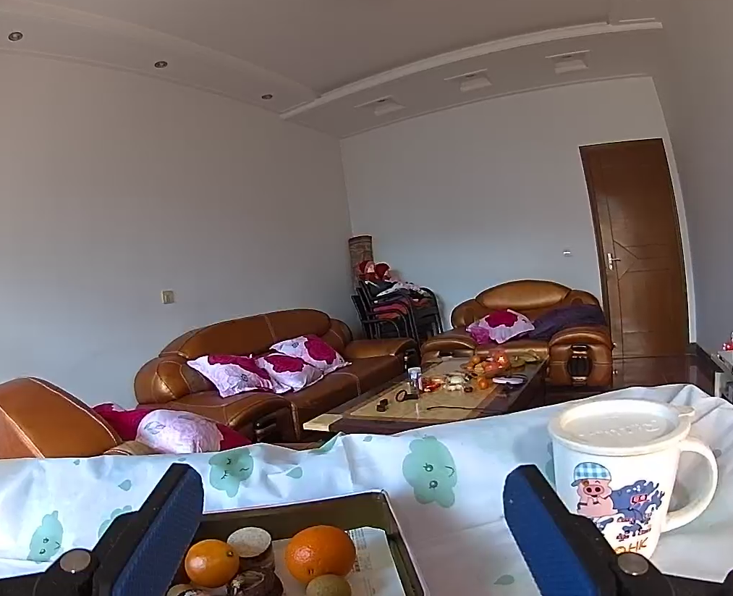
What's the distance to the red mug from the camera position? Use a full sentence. No red mug in view, so I can't say.
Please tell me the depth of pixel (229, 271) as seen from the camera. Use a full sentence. The picture puts pixel (229, 271) at a depth of 3.41 m.
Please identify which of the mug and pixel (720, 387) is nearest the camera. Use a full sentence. Weighing the mug against pixel (720, 387) for camera distance, the nearer is the mug.
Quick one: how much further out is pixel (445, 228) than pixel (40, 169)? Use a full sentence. Relative to pixel (40, 169), pixel (445, 228) is further back by 2.49 m.
